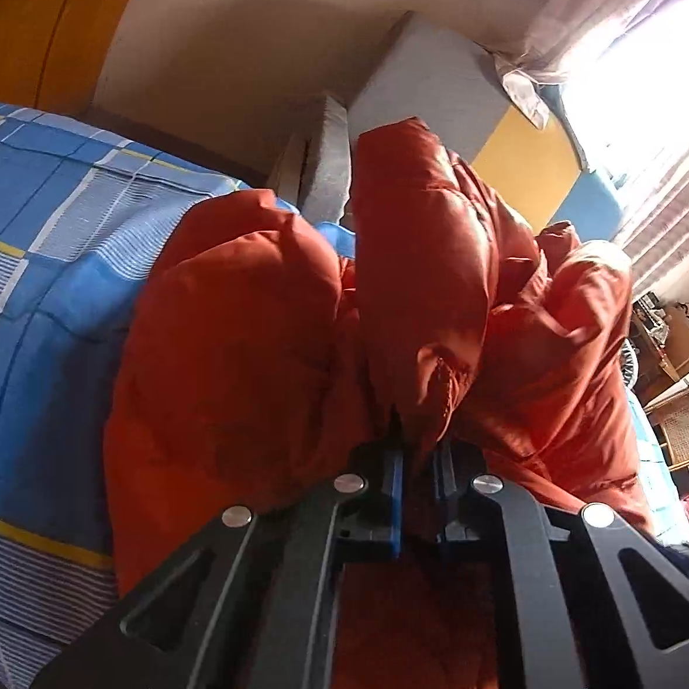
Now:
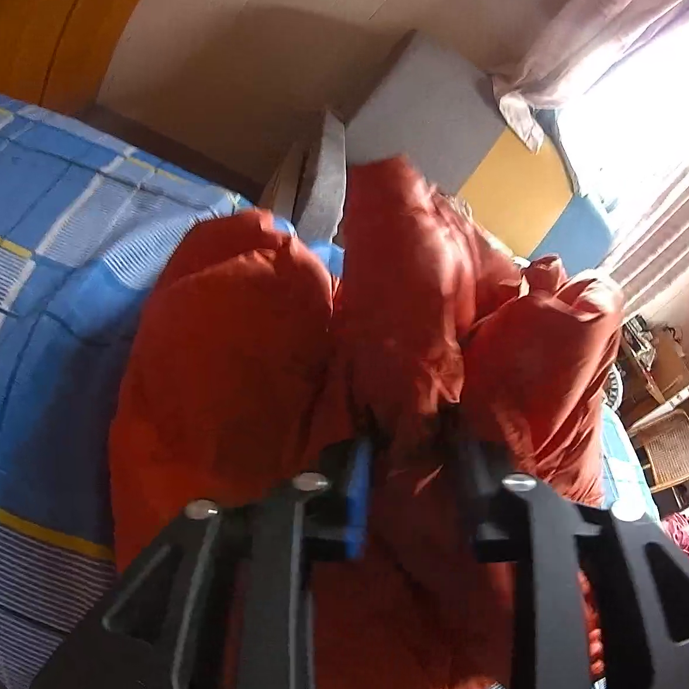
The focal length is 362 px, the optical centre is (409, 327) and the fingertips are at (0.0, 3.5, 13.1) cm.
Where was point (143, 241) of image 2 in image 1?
[138, 231]
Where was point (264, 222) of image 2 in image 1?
[264, 200]
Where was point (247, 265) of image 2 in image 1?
[247, 246]
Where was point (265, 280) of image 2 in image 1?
[267, 262]
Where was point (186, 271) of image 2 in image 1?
[183, 257]
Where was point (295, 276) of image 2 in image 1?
[299, 257]
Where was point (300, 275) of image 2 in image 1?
[304, 256]
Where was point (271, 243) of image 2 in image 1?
[272, 221]
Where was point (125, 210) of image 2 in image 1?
[120, 201]
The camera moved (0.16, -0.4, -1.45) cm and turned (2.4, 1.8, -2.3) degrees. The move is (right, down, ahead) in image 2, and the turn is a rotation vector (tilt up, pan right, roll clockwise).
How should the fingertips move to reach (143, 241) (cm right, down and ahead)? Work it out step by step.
In image 1: (138, 231)
Lens distortion: too large to triangulate
Depth ≈ 20.2 cm
Right of the camera ≈ -19.1 cm
Down from the camera ≈ -6.1 cm
From the fingertips = (right, down, depth) - fingertips = (-19.1, -6.1, 20.2) - (0.0, 3.5, 13.1) = (-19.1, -9.6, 7.1) cm
Would closing now pinch that exact spot? no
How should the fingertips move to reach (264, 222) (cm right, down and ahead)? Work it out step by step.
In image 1: (264, 200)
Lens distortion: too large to triangulate
Depth ≈ 15.1 cm
Right of the camera ≈ -6.6 cm
Down from the camera ≈ -4.8 cm
From the fingertips = (right, down, depth) - fingertips = (-6.6, -4.8, 15.1) - (0.0, 3.5, 13.1) = (-6.6, -8.3, 2.0) cm
Would closing now pinch that exact spot? no
